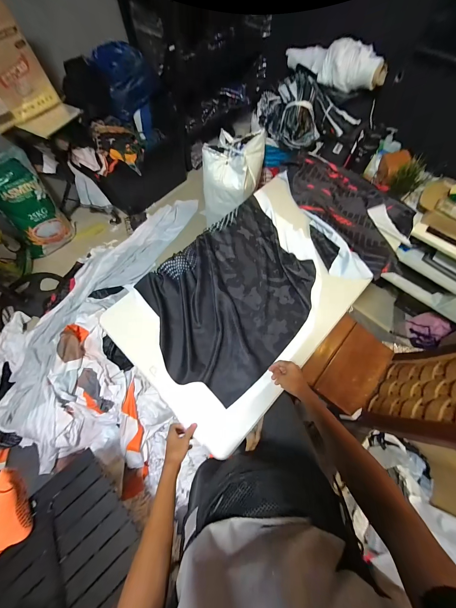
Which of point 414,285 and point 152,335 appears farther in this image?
point 414,285

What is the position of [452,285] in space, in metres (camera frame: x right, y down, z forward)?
(1.143, -0.095, 1.129)

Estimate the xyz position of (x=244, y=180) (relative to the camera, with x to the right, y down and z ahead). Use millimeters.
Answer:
(86, -622, 1132)

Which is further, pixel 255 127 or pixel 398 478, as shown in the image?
pixel 255 127

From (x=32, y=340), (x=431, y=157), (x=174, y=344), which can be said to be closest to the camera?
(x=174, y=344)

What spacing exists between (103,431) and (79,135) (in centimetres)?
183.8

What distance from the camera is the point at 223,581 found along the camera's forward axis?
9.56 inches

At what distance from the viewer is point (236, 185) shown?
1.140 meters

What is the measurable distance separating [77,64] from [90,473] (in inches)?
84.13

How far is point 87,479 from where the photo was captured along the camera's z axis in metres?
0.840

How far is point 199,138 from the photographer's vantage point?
202.3cm

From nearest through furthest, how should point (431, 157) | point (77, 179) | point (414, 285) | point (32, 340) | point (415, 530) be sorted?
point (415, 530) → point (431, 157) → point (414, 285) → point (32, 340) → point (77, 179)

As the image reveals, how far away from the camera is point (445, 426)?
2.021 feet

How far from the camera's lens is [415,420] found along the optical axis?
0.708m

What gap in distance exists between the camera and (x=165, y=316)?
29.30 inches

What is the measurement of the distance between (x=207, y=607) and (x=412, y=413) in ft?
2.637

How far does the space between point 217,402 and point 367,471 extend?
426mm

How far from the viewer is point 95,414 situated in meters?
1.257

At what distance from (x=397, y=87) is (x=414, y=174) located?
20.02 inches

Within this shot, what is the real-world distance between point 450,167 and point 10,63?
83.13 inches

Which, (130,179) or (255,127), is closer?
(255,127)

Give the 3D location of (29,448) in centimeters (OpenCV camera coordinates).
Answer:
(-110.7, 80.4, 127.4)

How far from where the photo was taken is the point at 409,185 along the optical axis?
1012 millimetres
